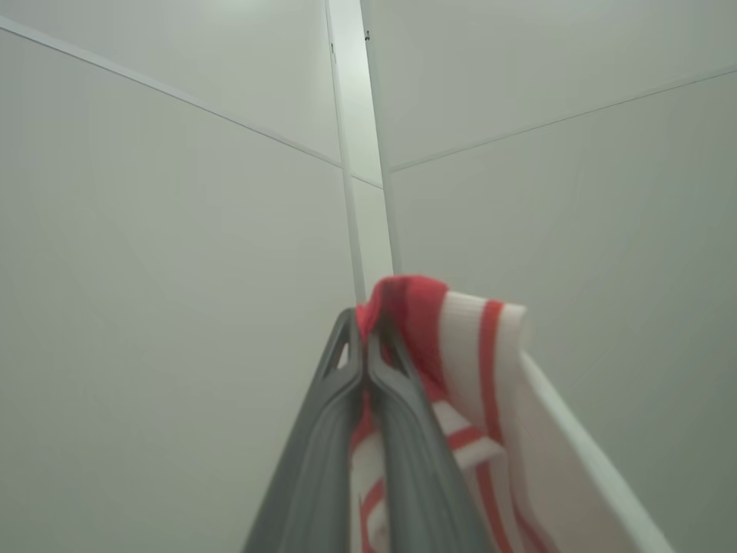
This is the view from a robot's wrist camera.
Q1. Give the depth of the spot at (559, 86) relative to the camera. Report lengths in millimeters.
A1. Depth: 653 millimeters.

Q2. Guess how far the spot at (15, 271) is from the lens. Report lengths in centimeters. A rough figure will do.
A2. Estimated at 35 centimeters.

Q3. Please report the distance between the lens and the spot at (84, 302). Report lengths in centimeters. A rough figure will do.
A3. Roughly 40 centimeters.

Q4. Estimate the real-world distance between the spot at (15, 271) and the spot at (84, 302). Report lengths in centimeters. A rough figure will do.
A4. Close to 7 centimeters.

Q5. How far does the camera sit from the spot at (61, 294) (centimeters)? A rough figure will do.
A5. It's about 38 centimeters away.

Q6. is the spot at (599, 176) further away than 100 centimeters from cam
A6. no

